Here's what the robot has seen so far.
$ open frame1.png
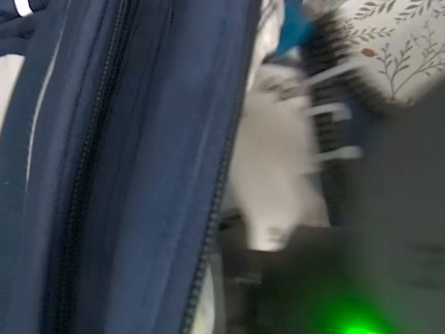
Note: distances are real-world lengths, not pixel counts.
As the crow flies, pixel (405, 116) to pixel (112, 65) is 7 cm.
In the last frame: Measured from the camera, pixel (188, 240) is 8 cm away.
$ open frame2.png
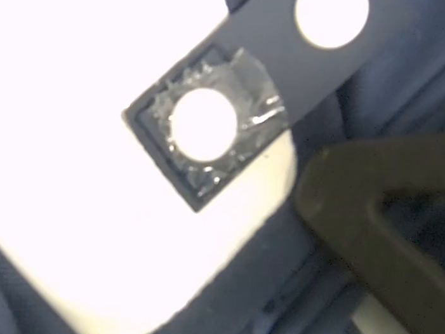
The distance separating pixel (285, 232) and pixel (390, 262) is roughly 2 cm.
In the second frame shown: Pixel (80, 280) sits 8 cm from the camera.
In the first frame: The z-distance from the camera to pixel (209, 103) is 9 cm.
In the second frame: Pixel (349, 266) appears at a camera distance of 9 cm.
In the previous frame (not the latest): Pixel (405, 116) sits 9 cm from the camera.
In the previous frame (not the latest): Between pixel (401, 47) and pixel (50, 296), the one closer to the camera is pixel (50, 296).
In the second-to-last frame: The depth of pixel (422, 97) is 9 cm.
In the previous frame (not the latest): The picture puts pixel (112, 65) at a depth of 11 cm.
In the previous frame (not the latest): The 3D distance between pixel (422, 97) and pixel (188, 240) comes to 5 cm.
